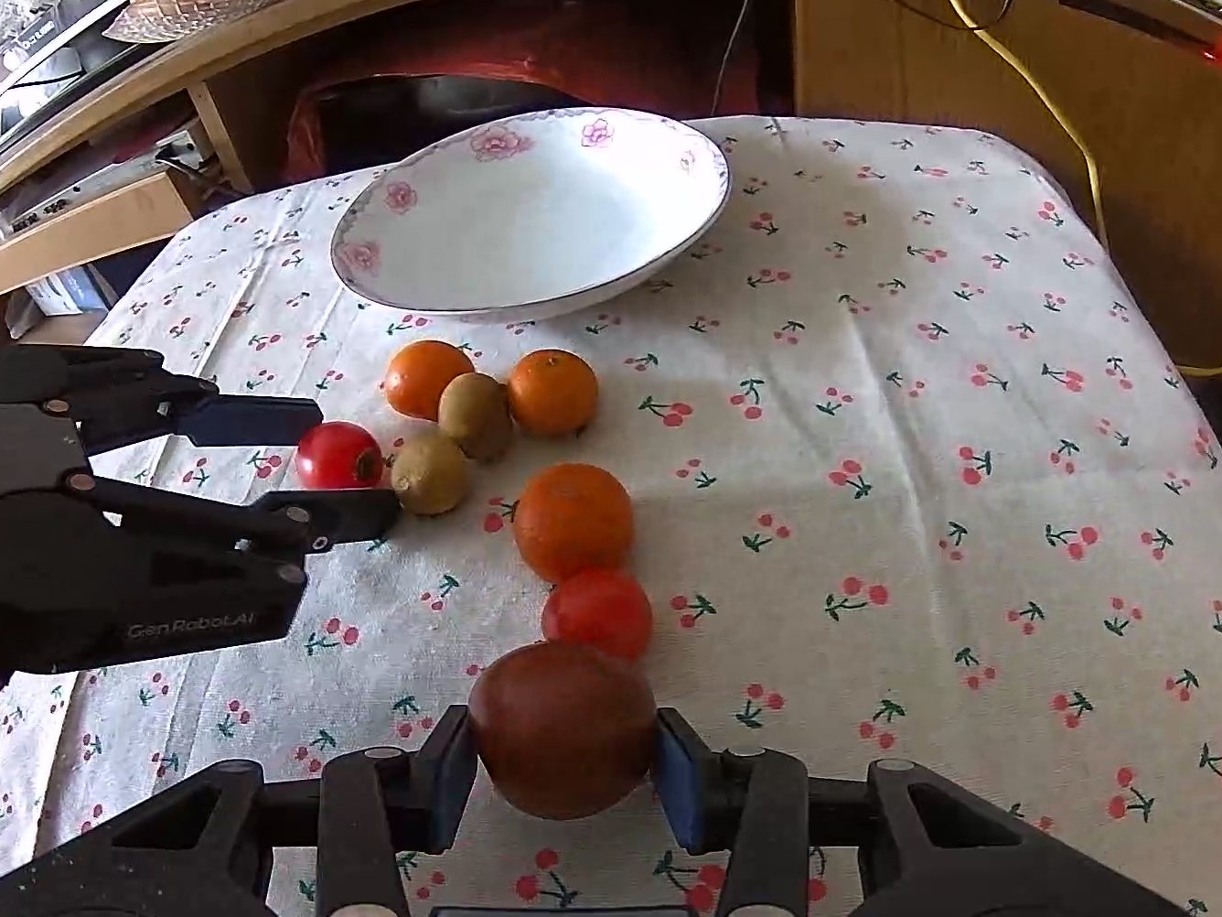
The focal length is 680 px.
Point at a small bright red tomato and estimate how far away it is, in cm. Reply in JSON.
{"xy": [602, 609], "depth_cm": 16.9}
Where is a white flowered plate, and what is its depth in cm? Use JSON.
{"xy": [536, 216], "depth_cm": 30.1}
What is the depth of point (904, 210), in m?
0.266
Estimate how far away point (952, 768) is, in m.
0.147
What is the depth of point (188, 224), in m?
0.401
